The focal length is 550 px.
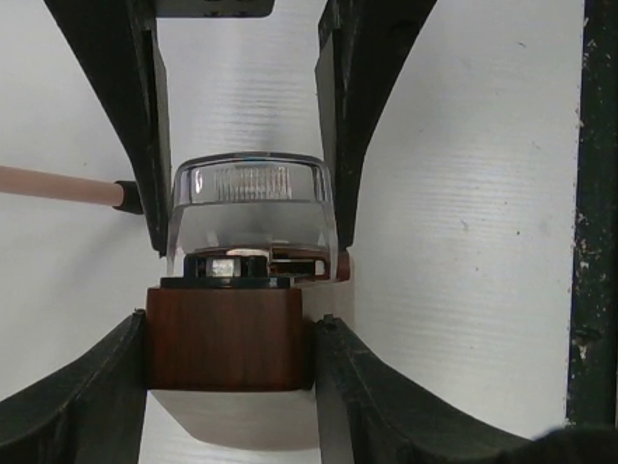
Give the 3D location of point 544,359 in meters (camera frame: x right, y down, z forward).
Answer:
(0.133, 0.072, 0.317)

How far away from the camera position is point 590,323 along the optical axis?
1.078 ft

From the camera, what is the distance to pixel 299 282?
0.464 feet

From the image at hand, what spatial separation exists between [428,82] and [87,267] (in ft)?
0.79

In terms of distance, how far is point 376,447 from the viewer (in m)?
0.07

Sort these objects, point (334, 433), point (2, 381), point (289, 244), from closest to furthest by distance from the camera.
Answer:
point (334, 433)
point (289, 244)
point (2, 381)

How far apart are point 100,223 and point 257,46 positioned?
5.95 inches

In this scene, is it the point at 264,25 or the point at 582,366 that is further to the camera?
the point at 264,25

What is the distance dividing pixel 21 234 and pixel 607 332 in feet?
1.18

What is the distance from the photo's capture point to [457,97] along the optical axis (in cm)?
35.1

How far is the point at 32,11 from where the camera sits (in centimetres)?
36.6

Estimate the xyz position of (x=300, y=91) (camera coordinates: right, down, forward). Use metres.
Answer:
(-0.006, -0.088, 0.352)

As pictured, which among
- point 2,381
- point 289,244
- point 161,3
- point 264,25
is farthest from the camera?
point 264,25

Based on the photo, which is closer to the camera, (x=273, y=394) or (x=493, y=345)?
(x=273, y=394)

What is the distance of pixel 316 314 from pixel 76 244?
0.789 ft

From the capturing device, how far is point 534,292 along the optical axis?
0.33m

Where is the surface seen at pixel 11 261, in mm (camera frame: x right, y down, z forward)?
(-187, 18, 329)

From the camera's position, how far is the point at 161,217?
0.17 m

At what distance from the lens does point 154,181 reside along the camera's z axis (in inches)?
6.32

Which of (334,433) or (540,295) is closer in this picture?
(334,433)

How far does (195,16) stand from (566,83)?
10.09 inches

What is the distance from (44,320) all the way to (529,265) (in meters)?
0.29

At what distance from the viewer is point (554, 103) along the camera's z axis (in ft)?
1.15
